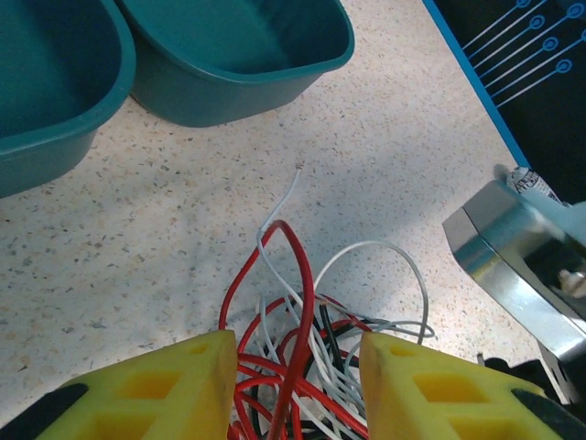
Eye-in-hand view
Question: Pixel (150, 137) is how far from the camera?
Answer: 21.1 centimetres.

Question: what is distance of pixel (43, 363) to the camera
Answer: 14.8 centimetres.

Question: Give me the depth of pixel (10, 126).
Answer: 16.8 centimetres.

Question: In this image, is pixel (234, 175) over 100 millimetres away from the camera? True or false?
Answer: True.

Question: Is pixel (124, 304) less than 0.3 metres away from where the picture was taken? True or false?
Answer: True.

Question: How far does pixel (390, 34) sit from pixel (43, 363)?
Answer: 46.5 centimetres.

